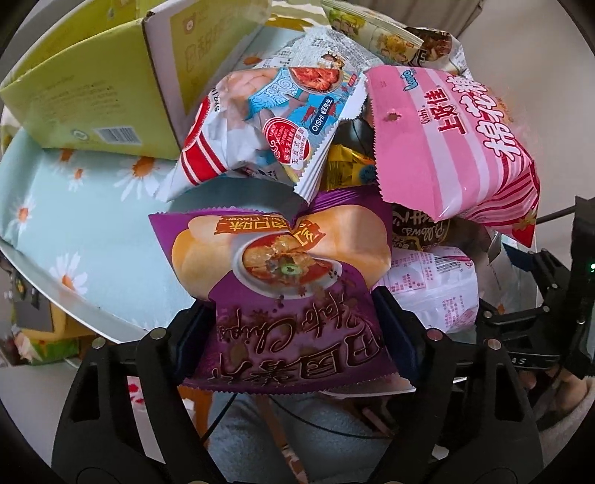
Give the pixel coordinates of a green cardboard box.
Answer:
(97, 97)

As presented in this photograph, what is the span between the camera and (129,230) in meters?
0.14

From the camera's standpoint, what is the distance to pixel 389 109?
0.09 metres

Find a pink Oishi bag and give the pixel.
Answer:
[450,145]

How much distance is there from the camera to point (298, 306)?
87mm

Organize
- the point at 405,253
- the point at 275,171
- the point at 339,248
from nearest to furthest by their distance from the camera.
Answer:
the point at 339,248, the point at 275,171, the point at 405,253

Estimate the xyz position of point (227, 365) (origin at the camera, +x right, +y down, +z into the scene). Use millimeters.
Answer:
(-27, 52, 75)

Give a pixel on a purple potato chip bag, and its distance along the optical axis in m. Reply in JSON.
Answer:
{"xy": [283, 268], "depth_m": 0.092}

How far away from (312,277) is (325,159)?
0.177 ft

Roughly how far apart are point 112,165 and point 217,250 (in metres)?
0.17

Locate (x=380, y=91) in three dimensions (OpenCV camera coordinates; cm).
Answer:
(4.5, -7.4, 10.0)

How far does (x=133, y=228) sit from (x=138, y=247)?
0.056 feet

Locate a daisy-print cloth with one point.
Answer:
(74, 209)

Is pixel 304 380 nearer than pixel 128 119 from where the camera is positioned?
Yes

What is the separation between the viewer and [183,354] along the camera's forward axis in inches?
2.63

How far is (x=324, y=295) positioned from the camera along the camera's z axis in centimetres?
8.9

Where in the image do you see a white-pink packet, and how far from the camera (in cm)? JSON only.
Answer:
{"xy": [431, 287], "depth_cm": 12.9}

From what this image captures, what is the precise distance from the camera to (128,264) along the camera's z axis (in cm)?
13.5

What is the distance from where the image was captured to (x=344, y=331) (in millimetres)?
82

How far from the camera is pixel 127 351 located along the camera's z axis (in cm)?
6.3

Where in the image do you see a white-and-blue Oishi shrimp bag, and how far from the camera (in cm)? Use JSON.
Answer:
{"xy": [268, 123], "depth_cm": 10.6}

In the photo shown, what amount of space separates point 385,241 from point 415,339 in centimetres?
4.8

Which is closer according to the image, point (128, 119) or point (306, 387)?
point (306, 387)
